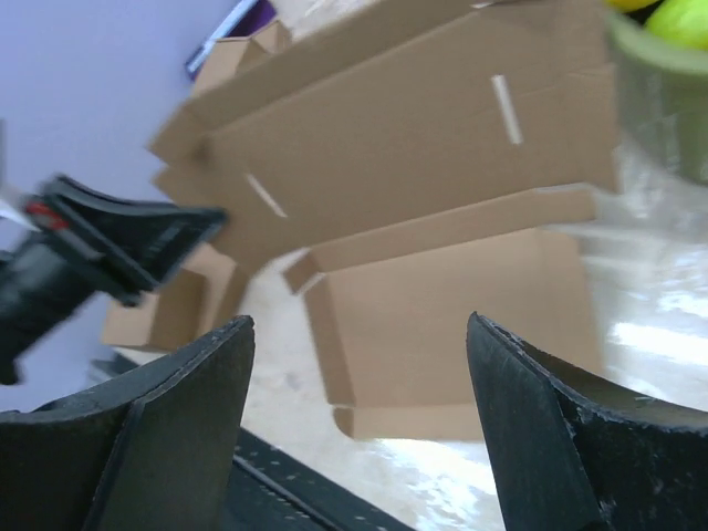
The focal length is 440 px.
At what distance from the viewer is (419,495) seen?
1.192ft

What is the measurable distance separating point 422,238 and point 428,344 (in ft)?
0.311

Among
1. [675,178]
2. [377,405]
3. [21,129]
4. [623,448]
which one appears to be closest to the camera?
[623,448]

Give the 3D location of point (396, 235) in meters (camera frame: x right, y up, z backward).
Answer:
(0.028, 0.031, -0.366)

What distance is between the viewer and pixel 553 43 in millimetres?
222

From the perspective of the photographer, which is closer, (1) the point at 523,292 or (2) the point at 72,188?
(2) the point at 72,188

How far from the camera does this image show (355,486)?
398mm

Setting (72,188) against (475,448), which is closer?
(72,188)

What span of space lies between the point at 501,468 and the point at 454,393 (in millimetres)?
265

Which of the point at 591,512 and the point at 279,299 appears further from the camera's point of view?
the point at 279,299

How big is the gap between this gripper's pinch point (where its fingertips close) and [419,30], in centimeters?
17.2

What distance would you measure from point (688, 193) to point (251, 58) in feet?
1.714

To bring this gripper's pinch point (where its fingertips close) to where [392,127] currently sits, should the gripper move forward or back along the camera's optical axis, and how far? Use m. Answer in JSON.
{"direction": "forward", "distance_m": 0.134}

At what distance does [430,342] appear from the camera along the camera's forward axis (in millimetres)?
385

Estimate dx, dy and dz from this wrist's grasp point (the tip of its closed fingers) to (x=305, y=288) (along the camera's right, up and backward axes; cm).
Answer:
(-5.3, 0.3, -26.7)

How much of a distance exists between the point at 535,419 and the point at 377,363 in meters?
0.325

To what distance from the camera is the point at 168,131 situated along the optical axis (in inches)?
11.77

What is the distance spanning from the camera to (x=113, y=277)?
31.2cm

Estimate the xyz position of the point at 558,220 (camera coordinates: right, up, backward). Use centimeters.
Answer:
(14.5, 3.8, -32.2)

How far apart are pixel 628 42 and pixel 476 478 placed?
1.006 ft

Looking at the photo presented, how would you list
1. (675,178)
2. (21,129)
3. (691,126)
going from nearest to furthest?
(691,126), (675,178), (21,129)

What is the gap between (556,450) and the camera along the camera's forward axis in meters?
0.080

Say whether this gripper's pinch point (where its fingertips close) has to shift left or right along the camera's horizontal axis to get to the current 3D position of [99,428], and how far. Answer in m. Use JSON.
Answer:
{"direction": "left", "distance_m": 0.037}

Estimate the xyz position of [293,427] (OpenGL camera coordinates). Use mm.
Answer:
(-73, -163, -457)

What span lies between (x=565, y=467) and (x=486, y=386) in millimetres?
49

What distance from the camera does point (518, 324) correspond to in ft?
1.145

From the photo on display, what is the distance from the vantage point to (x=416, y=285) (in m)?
0.387
